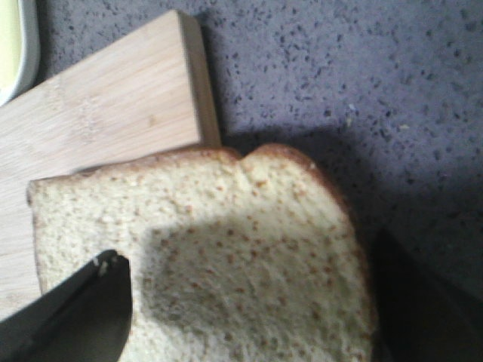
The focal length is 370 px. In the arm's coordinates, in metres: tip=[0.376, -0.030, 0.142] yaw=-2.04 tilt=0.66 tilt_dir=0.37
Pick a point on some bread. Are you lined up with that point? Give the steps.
Bread: at (227, 257)
Spot straight below the gripper: (248, 274)
Gap right in the picture ≈ -0.007 m
Gap up in the picture ≈ 0.004 m
Picture right, in the arm's axes = (cos(yaw), sin(yaw)) = (cos(-2.04), sin(-2.04)) = (-0.452, -0.892)
Picture up, in the arm's axes = (-sin(yaw), cos(yaw)) = (0.892, -0.452)
Move = gap right × picture right + gap up × picture up = -0.007 × (-0.452, -0.892) + 0.004 × (0.892, -0.452) = (0.007, 0.004) m
Goal = tip + move = (0.376, -0.030) + (0.007, 0.004) = (0.383, -0.026) m
Length of the move = √(0.007² + 0.004²) = 0.008 m
Lined up (within 0.02 m)? 0.008 < 0.02, so yes
